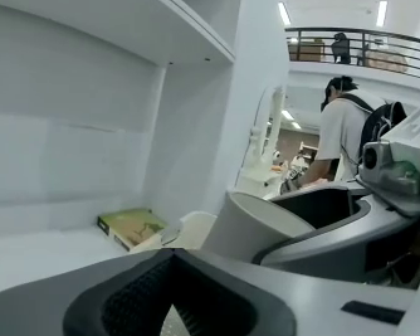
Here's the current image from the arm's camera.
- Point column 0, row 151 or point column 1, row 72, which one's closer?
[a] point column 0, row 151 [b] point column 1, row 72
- b
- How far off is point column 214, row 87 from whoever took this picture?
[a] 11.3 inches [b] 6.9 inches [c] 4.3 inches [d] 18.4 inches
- d
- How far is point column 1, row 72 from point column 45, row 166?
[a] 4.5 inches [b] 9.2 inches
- b
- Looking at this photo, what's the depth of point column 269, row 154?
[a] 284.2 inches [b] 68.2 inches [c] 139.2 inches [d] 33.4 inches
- b
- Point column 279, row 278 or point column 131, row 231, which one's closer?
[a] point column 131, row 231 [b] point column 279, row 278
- b
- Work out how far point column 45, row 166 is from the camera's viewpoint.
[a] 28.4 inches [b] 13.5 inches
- b
